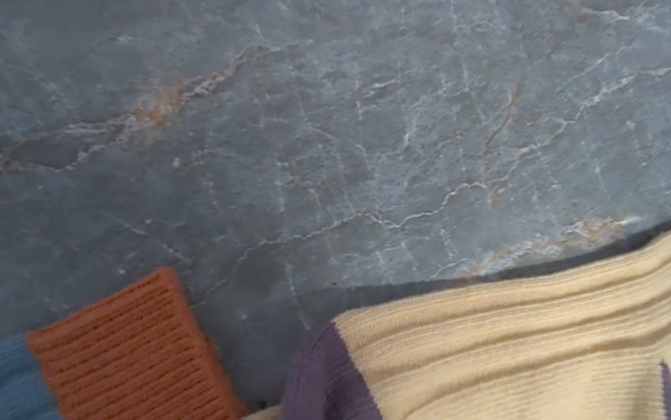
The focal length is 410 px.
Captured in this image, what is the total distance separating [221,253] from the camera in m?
0.13

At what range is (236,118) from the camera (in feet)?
0.46

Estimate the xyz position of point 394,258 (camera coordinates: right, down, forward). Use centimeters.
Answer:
(2.1, 1.6, 14.4)

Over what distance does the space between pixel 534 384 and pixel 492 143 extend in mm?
84

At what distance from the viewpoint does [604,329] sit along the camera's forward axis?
148mm

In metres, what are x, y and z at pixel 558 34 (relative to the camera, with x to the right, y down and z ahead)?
(0.089, -0.065, 0.164)

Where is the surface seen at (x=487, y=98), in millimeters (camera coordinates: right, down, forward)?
(58, -39, 155)

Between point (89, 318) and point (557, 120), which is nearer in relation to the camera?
point (89, 318)

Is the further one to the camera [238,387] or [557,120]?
[557,120]

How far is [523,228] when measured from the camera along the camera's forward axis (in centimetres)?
15.4

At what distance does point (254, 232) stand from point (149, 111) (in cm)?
4.6

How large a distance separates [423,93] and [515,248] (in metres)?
0.06

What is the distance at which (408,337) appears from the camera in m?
0.14

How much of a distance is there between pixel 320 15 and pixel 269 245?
0.07 m

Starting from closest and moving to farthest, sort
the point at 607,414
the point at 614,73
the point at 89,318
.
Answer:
the point at 89,318
the point at 607,414
the point at 614,73

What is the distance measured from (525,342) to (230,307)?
104mm

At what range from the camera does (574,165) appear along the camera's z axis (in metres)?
0.16

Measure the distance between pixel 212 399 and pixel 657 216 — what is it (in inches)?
7.32

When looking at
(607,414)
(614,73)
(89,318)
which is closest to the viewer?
(89,318)

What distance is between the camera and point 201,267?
0.437 feet

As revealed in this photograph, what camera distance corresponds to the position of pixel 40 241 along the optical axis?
0.13 meters

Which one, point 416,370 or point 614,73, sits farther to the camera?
point 614,73

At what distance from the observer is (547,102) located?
6.30 inches
